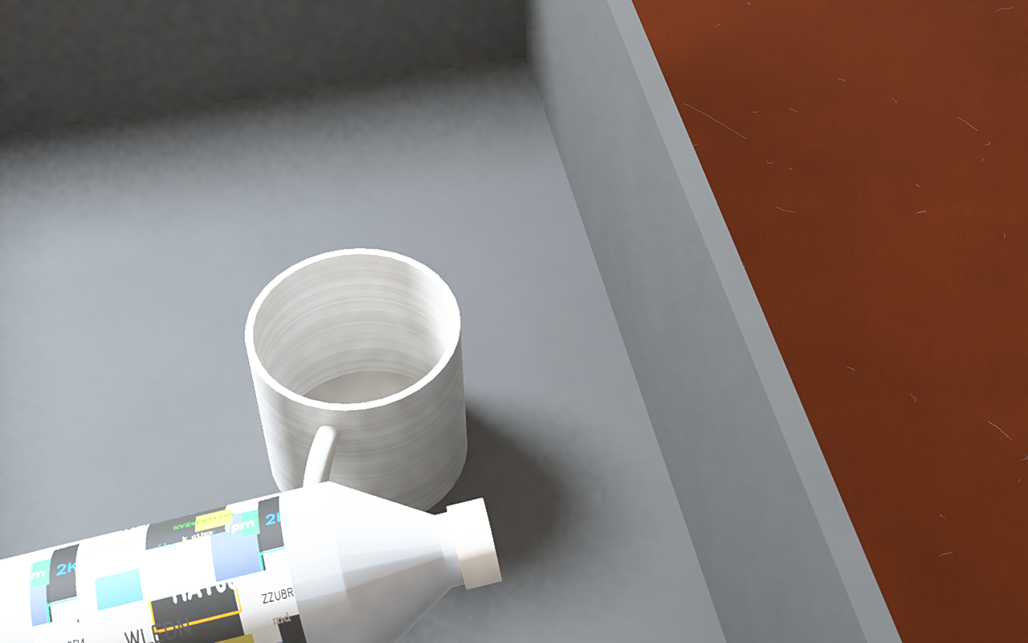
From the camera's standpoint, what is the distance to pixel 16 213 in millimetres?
885

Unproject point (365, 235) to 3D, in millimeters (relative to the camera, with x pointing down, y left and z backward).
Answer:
(-44, 76, -870)

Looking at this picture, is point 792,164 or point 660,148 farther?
point 792,164

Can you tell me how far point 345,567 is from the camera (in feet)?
1.861

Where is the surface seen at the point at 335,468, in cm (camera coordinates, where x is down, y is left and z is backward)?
(6.2, 7.6, -71.7)

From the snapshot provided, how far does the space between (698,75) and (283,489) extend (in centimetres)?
35.6

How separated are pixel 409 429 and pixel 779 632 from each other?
0.179 metres

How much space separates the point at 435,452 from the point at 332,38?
11.51 inches

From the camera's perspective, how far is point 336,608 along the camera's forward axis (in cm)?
56.6

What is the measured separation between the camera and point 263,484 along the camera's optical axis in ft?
2.516

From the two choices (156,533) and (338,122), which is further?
(338,122)

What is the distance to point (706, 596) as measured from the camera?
28.51 inches

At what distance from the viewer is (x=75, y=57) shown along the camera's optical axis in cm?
89.8

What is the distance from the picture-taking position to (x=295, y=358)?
775mm

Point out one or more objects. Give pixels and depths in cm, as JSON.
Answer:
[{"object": "mug", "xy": [361, 356], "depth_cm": 79.7}]

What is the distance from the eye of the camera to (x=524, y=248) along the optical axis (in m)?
0.863

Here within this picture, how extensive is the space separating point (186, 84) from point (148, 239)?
104 mm
